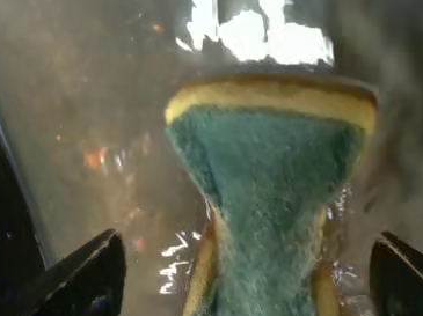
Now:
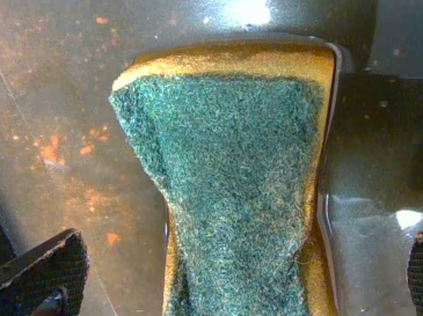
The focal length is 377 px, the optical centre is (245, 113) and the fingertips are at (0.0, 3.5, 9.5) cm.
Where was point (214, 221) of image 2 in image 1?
[252, 247]
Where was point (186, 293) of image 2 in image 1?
[214, 307]
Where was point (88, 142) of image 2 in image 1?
[129, 154]
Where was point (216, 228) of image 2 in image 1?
[253, 254]
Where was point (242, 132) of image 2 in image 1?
[290, 167]
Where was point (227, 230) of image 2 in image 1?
[263, 258]
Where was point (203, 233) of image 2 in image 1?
[240, 256]
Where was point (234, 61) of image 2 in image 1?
[284, 97]
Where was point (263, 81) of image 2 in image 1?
[314, 121]
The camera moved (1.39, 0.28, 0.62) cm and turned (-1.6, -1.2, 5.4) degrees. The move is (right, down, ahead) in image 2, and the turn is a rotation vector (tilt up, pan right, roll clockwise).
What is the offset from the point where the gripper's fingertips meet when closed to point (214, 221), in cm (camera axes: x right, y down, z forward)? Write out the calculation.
In image 1: (252, 247)
Lens distortion: small
Without the rotation = (252, 247) rotated by (1.6, 1.2, -5.4) degrees = (272, 234)
Parallax in x = 272 − 214 = 58 px
Pixels from centre = 272 − 245 = 27 px
Depth = (focal length × move right − pixels from centre × move ahead) ÷ parallax = (377 × 1.39 − 27 × 0.62) ÷ 58 = (524.03 − 16.74) ÷ 58 = 507.29 ÷ 58 = 8.7 cm
Right of the camera = (x − centre x) × depth ÷ focal length = (214 − 245) × 8.7 ÷ 377 = -0.7 cm
Down from the camera = (y − centre y) × depth ÷ focal length = (221 − 113) × 8.7 ÷ 377 = 2.5 cm
Offset = (right, down, depth) − fingertips = (-0.7, 2.5, 8.7) − (0.0, 3.5, 9.5) = (-0.7, -1.0, -0.8) cm
Is that point where the fingertips would close? maybe
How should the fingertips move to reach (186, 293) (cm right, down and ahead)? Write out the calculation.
In image 1: (214, 307)
Lens distortion: small
Without the rotation = (214, 307) rotated by (1.6, 1.2, -5.4) degrees = (240, 295)
Parallax in x = 240 − 186 = 54 px
Pixels from centre = 240 − 245 = -5 px
Depth = (focal length × move right − pixels from centre × move ahead) ÷ parallax = (377 × 1.39 − (-5) × 0.62) ÷ 54 = (524.03 − (-3.1)) ÷ 54 = 527.13 ÷ 54 = 9.8 cm
Right of the camera = (x − centre x) × depth ÷ focal length = (186 − 245) × 9.8 ÷ 377 = -1.5 cm
Down from the camera = (y − centre y) × depth ÷ focal length = (293 − 113) × 9.8 ÷ 377 = 4.7 cm
Offset = (right, down, depth) − fingertips = (-1.5, 4.7, 9.8) − (0.0, 3.5, 9.5) = (-1.5, 1.2, 0.3) cm
Is that point where the fingertips would close? maybe
